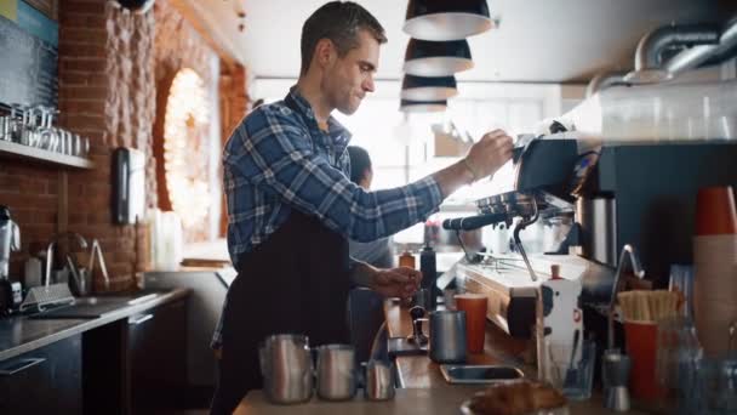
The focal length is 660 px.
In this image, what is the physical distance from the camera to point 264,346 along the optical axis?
1.21m

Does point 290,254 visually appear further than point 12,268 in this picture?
No

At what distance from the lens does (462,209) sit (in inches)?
354

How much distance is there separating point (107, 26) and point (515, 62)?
5.01 m

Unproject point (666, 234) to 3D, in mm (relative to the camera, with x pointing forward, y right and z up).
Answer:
(1613, 732, -67)

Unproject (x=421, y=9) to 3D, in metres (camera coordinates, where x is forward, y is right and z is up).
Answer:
(2.83, 0.23, 0.85)

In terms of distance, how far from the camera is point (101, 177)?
3689 millimetres

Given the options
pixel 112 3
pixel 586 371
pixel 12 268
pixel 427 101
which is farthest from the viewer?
pixel 427 101

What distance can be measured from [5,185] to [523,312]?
8.24 feet

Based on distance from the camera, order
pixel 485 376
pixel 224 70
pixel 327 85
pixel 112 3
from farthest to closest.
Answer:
1. pixel 224 70
2. pixel 112 3
3. pixel 327 85
4. pixel 485 376

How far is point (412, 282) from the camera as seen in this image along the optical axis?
6.36ft

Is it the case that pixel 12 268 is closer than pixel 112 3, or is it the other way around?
pixel 12 268

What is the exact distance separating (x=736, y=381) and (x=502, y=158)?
685 millimetres

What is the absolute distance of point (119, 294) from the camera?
12.2ft

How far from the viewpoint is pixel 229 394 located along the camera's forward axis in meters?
1.59

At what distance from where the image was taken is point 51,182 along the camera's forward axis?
350cm

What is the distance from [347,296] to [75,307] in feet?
6.22

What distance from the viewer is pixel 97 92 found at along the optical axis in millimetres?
3623

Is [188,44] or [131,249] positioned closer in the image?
[131,249]

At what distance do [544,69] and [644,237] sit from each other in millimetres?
6711

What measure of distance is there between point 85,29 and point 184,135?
183cm

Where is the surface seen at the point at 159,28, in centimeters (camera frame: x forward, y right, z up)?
(470, -150, 128)

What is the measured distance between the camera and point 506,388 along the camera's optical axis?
3.39 ft
